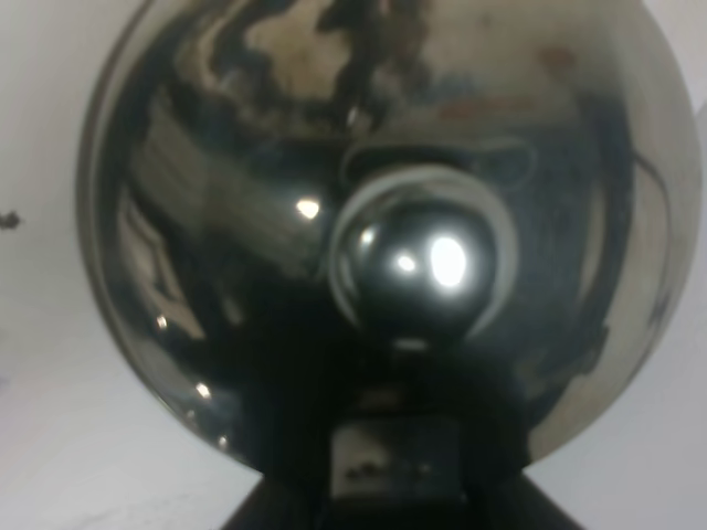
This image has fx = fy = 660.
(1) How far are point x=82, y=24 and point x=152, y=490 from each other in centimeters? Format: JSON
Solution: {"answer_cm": 29.9}
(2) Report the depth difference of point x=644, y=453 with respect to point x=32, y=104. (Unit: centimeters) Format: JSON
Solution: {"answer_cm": 26.0}
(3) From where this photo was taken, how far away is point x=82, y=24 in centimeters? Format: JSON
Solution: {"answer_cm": 17.7}
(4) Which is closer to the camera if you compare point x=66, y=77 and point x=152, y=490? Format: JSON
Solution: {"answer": "point x=66, y=77"}
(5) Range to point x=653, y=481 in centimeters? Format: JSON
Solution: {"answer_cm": 44.6}
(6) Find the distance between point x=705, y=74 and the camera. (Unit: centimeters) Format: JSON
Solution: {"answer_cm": 39.6}
